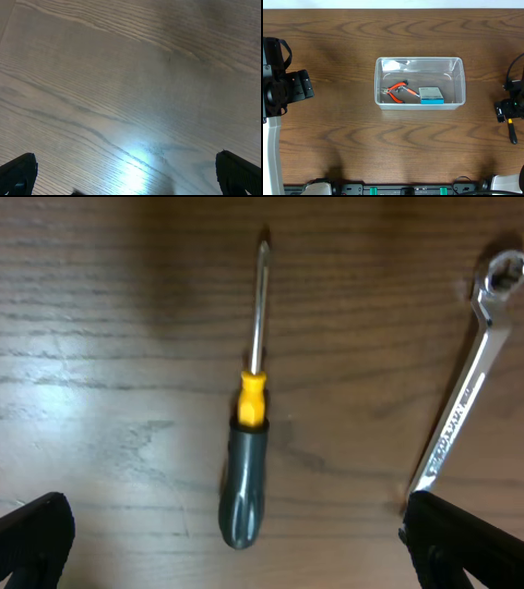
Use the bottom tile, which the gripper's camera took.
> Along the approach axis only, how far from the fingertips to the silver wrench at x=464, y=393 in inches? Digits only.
3.1
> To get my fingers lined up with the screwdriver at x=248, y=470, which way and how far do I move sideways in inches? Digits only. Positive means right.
0.3
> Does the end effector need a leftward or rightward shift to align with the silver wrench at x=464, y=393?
right
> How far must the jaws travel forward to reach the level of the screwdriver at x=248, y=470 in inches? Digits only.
2.4
